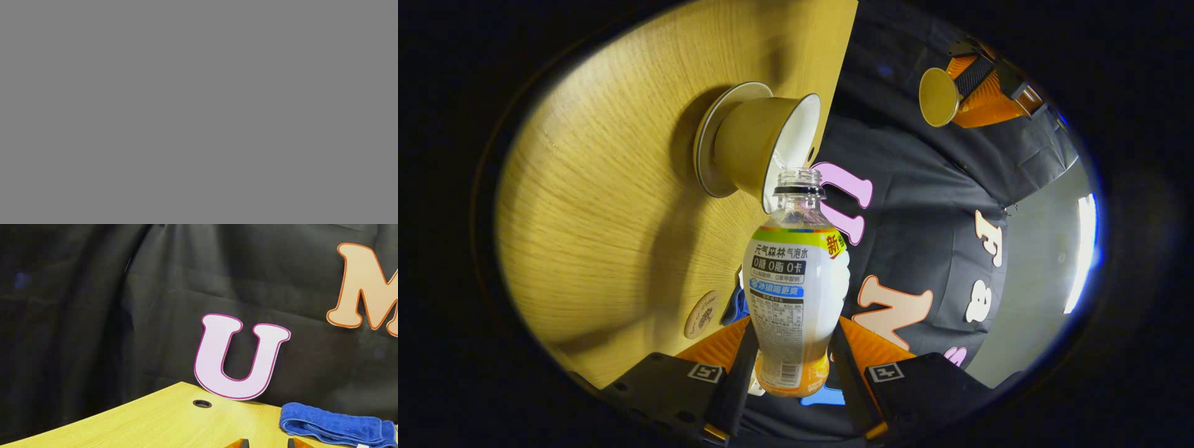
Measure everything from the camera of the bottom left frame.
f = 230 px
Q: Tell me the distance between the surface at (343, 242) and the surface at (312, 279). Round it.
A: Looks like 20 cm.
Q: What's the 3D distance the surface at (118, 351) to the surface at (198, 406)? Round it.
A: It comes to 40 cm.
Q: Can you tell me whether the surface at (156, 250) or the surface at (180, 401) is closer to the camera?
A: Going with the surface at (180, 401).
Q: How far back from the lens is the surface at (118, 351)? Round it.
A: Estimated at 81 cm.
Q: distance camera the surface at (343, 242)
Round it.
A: Looks like 57 cm.
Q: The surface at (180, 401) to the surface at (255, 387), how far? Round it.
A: Roughly 24 cm.
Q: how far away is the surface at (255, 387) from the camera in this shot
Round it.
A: Somewhere near 67 cm.
